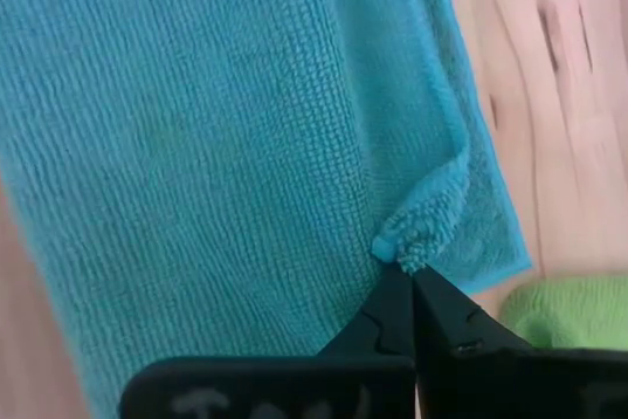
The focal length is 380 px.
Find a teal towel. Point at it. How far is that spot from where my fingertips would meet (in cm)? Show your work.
Where the fingertips would meet: pixel (402, 278), depth ~ 10.9 cm
Teal towel: pixel (240, 141), depth ~ 12.0 cm
Ahead = object depth - fingertip depth = 12.0 - 10.9 = 1.1 cm
Right of the fingertips ~ -5.0 cm
Down from the fingertips ~ -4.2 cm
Distance = sqrt(ahead**2 + right**2 + down**2) = sqrt(1.1**2 + (-5.0)**2 + (-4.2)**2) = 6.6 cm
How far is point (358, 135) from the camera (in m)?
0.13
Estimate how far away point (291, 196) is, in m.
0.12
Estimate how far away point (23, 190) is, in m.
0.10
